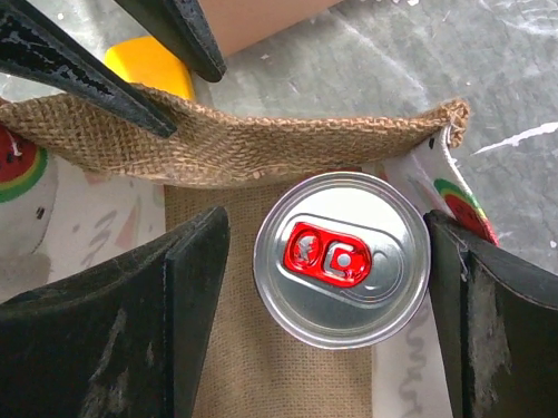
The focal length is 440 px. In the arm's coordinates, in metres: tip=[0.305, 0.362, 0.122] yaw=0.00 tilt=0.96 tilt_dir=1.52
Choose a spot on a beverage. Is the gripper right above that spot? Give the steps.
Beverage: at (342, 259)
Where the gripper would land: (333, 213)
Gap right in the picture ≈ 0.001 m
Gap up in the picture ≈ -0.012 m
Picture right, in the arm's axes = (cos(yaw), sin(yaw)) = (cos(0.00), sin(0.00)) = (1.000, 0.000)
Picture up, in the arm's axes = (-sin(yaw), cos(yaw)) = (0.000, 1.000)
Move = gap right · picture right + gap up · picture up = 0.001 · (1.000, 0.000) + (-0.012) · (0.000, 1.000) = (0.001, -0.012) m
New position = tip + move = (0.305, 0.362) + (0.001, -0.012) = (0.306, 0.350) m
Distance to move = √(0.001² + (-0.012)²) = 0.012 m
Lined up (within 0.02 m)? 0.012 < 0.02, so yes
